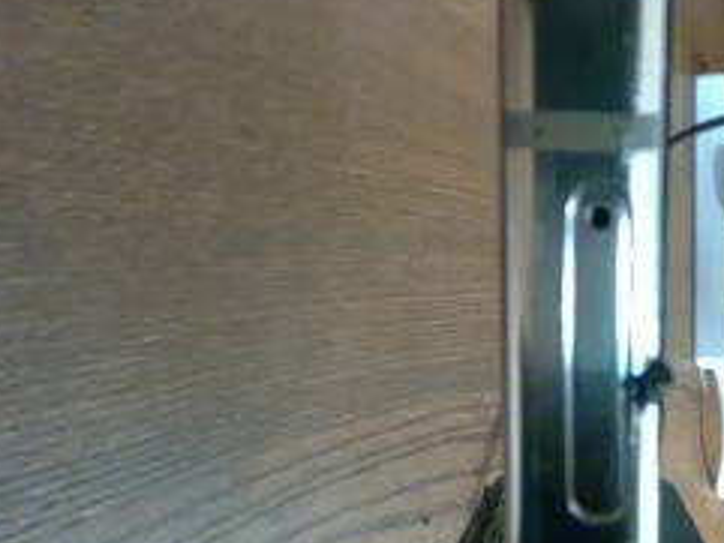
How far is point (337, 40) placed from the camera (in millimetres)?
259

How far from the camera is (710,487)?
695 mm

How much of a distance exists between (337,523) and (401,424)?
3.9 centimetres

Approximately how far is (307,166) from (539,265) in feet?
0.610

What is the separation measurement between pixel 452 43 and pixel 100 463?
0.581 ft

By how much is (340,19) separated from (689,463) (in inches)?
18.78

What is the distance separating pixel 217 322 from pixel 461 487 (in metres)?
0.135

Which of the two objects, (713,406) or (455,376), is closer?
(455,376)

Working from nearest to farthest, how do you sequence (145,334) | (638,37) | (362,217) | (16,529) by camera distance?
(638,37) < (16,529) < (145,334) < (362,217)

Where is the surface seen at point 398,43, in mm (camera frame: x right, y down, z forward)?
(11, -66, 286)

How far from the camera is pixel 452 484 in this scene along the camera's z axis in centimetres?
32.0

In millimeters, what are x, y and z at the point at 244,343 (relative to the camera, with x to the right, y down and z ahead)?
(-24, 15, 230)

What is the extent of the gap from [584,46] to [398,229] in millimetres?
225

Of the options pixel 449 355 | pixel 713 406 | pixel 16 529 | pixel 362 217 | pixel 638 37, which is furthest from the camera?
pixel 713 406

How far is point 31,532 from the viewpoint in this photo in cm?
18.3

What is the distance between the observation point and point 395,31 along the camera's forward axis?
284 mm

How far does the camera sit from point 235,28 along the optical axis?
0.224 m

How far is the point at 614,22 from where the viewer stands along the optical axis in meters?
0.062

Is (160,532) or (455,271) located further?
(455,271)

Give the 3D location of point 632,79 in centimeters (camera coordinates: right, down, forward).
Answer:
(1.8, -1.3, 6.3)

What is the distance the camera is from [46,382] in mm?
185

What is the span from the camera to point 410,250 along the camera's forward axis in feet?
0.963

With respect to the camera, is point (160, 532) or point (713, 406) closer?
point (160, 532)
